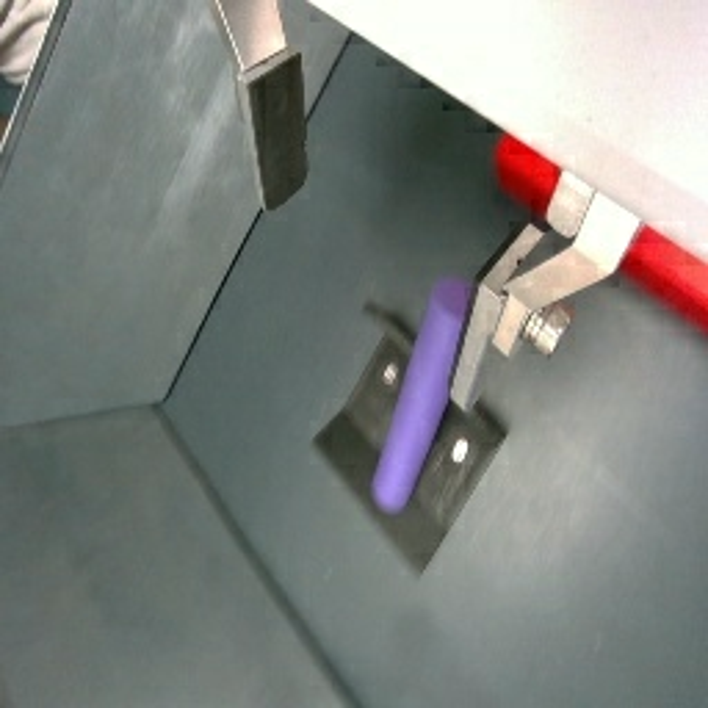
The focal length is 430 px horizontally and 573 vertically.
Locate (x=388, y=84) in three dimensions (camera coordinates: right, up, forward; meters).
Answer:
(0.040, 0.190, 0.403)

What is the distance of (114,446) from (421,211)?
36.7cm

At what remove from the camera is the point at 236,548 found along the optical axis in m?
0.42

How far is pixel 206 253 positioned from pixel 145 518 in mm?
210

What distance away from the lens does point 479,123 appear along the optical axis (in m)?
0.37

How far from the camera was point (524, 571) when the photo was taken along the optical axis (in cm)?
33.6

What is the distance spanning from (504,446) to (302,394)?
7.37 inches

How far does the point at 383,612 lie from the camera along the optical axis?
378 mm

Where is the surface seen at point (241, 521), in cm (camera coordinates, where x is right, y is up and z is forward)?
(-10.6, -12.9, 44.1)

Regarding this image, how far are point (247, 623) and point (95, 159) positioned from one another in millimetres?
355

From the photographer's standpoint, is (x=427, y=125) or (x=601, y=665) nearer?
(x=601, y=665)

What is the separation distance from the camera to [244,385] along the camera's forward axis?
1.468 ft

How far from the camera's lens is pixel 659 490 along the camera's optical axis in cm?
30.4

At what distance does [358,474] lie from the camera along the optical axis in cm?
36.4

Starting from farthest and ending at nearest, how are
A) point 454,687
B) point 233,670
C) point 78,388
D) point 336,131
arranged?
1. point 78,388
2. point 336,131
3. point 233,670
4. point 454,687

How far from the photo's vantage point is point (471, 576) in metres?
0.35

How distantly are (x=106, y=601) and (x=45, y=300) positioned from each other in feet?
0.75

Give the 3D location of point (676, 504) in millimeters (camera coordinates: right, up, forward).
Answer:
(232, -79, 300)

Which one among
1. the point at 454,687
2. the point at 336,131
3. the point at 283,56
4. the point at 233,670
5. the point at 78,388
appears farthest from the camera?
the point at 78,388

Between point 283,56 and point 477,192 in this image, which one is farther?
point 477,192

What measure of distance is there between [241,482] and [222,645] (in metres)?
0.11

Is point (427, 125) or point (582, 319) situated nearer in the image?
point (582, 319)

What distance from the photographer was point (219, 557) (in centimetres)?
42.1
